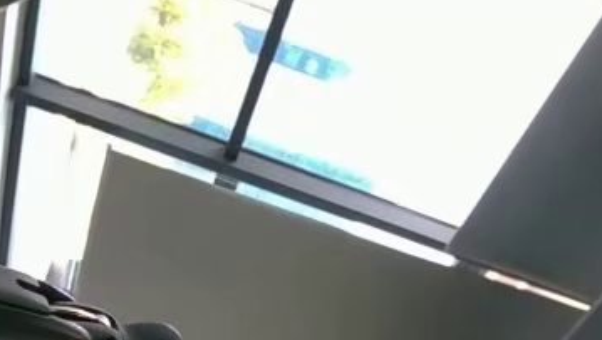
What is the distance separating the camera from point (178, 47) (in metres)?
2.979

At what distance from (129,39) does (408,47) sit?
111.8 centimetres

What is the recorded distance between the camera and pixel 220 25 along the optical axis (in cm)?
292.6

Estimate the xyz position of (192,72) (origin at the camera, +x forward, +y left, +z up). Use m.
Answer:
(3.013, 0.454, 0.397)

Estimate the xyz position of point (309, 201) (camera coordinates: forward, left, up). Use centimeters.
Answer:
(308.6, -3.1, -14.0)

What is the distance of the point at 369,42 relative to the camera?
291.7cm

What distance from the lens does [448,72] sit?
2.947 m

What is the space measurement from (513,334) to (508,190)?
0.721 meters

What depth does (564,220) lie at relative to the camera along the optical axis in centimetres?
305.2

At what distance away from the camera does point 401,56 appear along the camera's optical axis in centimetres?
293.2

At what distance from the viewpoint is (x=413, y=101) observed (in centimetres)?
300.7

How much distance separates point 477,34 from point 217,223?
4.210 feet

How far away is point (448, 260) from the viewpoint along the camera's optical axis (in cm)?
311.7

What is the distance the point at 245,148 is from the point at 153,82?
1.561 ft

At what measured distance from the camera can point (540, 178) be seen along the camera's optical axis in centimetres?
297.6

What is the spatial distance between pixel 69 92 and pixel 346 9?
121.1 cm

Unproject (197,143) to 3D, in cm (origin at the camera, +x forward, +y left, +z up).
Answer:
(307.3, 44.5, 11.0)

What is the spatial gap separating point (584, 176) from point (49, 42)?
7.359ft
